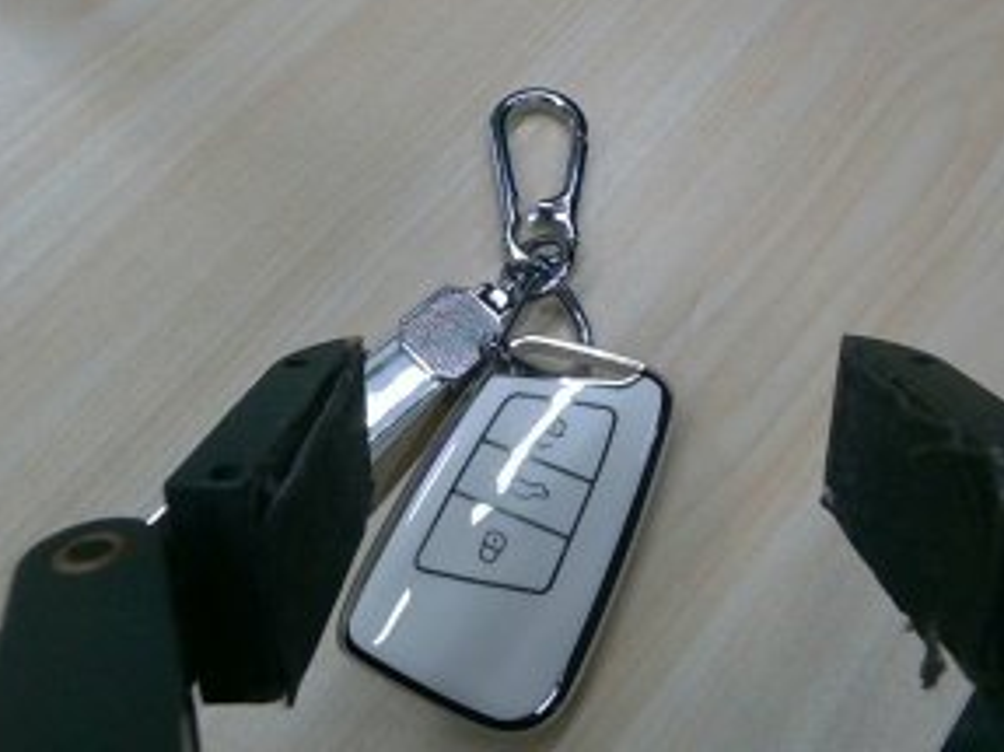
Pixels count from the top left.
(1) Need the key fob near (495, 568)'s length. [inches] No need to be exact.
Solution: about 3 inches
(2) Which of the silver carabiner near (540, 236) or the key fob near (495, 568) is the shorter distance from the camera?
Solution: the key fob
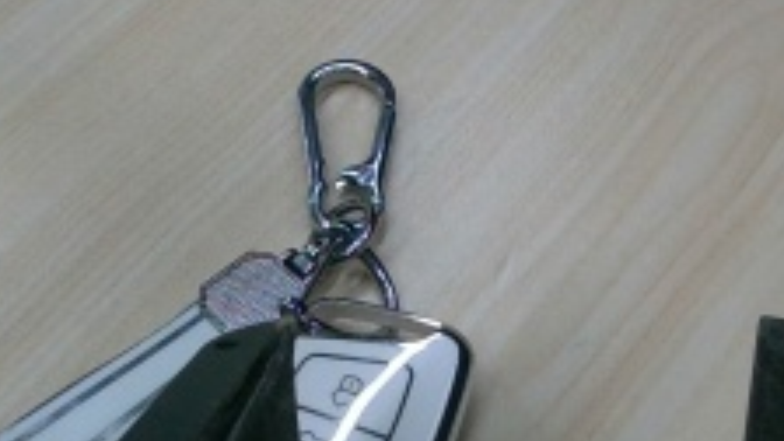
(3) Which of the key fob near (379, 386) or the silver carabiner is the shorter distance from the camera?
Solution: the key fob
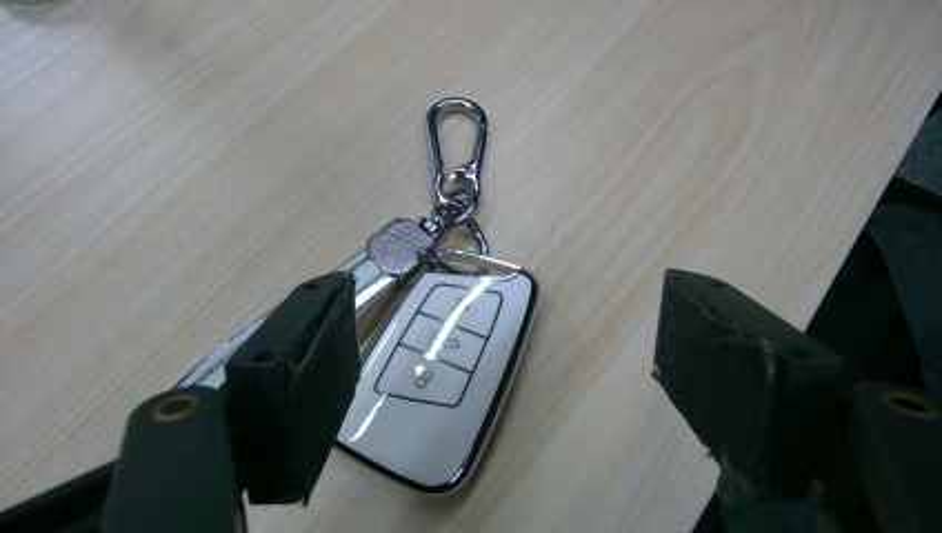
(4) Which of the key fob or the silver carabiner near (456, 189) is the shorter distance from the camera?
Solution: the key fob
